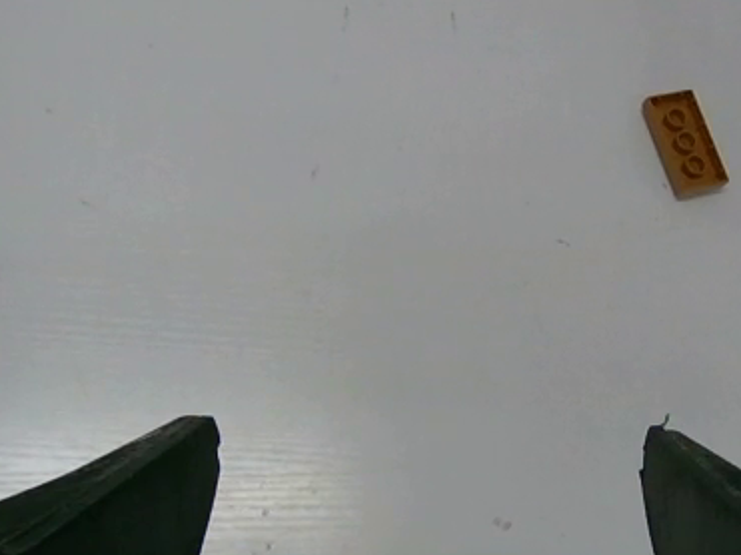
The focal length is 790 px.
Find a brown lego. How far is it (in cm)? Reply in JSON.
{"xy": [672, 114], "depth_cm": 47.2}
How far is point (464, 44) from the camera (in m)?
0.46
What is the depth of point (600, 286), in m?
0.44
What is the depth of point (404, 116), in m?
0.44
